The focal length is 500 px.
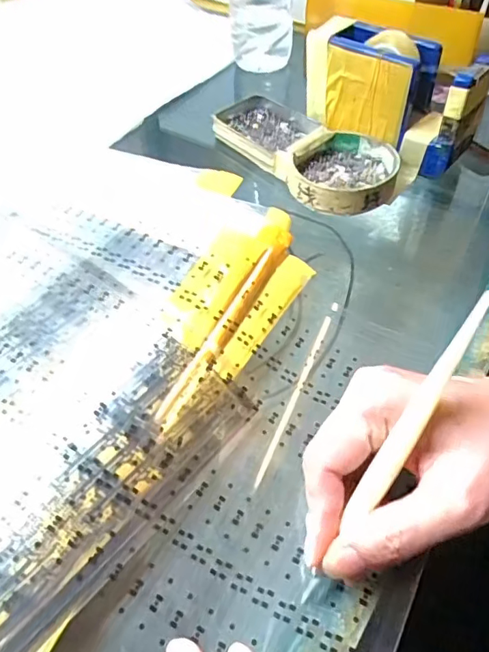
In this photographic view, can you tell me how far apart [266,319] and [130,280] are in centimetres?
8.2

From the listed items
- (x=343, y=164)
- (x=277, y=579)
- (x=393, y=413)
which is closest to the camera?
(x=393, y=413)

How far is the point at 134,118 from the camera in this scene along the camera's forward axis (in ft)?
2.440

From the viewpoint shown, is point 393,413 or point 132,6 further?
point 132,6

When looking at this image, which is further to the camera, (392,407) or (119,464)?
(119,464)

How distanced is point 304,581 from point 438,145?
0.315 metres

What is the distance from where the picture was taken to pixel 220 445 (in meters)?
0.253

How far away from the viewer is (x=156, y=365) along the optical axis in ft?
0.859

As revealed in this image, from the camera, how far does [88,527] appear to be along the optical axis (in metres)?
0.216

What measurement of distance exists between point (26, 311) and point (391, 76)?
307mm

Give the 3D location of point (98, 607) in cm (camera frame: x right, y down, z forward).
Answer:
(-5.9, 11.4, 20.4)

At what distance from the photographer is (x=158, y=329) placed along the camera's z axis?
27.0 centimetres

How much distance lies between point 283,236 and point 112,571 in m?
0.213

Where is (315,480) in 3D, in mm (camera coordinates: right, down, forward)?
(30, 64, 210)

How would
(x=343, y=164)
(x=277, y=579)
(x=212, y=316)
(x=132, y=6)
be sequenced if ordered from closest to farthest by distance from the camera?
(x=277, y=579)
(x=212, y=316)
(x=343, y=164)
(x=132, y=6)

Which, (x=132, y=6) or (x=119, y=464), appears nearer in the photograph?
(x=119, y=464)

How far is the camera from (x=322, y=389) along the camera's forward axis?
28.5cm

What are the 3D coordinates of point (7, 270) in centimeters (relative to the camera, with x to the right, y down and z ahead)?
(-14.2, -3.3, 30.2)

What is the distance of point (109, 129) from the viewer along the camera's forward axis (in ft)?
2.455

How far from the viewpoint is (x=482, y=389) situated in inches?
8.70

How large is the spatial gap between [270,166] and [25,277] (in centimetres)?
21.5

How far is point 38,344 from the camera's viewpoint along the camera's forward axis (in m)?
0.269

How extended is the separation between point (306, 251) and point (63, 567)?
0.447 meters
